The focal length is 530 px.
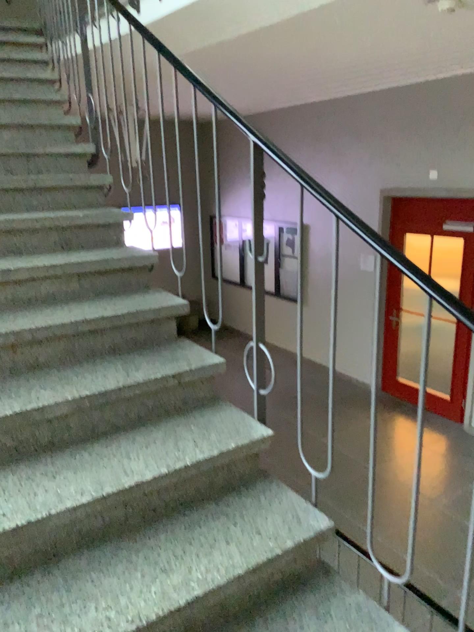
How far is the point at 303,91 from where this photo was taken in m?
4.83

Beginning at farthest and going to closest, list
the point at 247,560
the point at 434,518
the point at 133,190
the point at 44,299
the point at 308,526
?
the point at 434,518
the point at 133,190
the point at 44,299
the point at 308,526
the point at 247,560

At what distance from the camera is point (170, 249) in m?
2.30

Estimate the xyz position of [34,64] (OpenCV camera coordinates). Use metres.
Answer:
(-1.39, -1.69, 3.64)

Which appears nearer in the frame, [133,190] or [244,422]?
[244,422]

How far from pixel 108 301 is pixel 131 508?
3.04ft

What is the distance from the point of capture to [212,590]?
4.24ft

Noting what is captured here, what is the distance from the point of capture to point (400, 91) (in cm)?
484

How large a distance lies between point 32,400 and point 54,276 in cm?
67

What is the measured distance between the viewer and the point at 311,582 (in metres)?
1.51

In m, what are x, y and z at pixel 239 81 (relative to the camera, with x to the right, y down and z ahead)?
(0.03, -1.90, 4.41)

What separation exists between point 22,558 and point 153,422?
593mm

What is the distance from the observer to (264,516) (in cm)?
156

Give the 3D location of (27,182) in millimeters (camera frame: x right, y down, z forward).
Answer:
(-1061, -642, 2674)

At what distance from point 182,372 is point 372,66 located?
3.32 metres

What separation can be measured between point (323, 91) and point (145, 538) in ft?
14.5

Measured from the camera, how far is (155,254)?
2281 mm

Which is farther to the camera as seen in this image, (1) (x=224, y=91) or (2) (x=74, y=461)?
(1) (x=224, y=91)

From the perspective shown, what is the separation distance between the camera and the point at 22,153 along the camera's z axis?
9.54 feet

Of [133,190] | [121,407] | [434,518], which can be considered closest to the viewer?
[121,407]

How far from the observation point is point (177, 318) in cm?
221

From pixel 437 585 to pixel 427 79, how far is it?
13.2 ft

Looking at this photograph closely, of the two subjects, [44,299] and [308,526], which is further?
[44,299]
